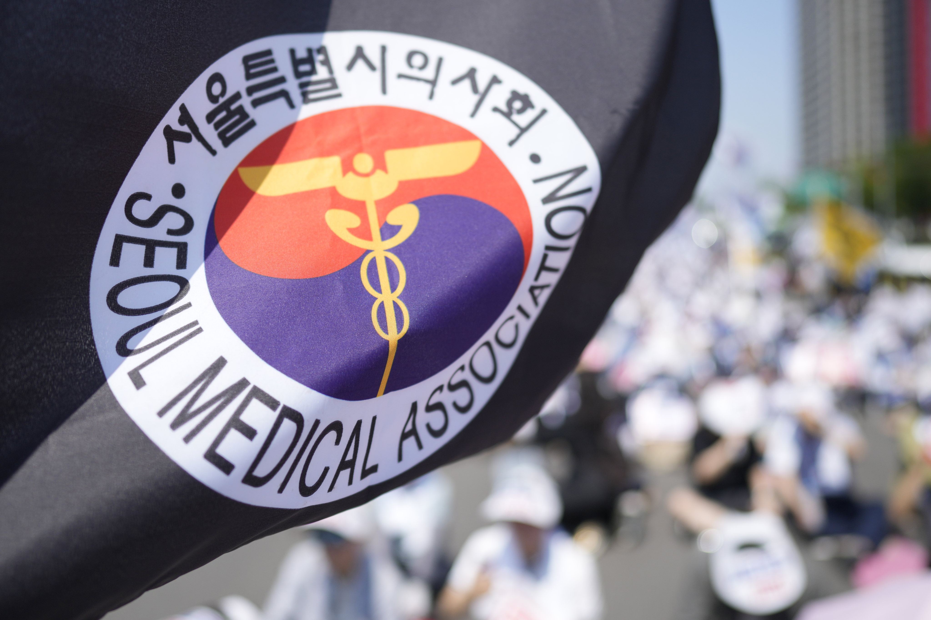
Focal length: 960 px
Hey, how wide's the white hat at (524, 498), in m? 0.26 m
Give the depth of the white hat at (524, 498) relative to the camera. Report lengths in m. 3.27 m
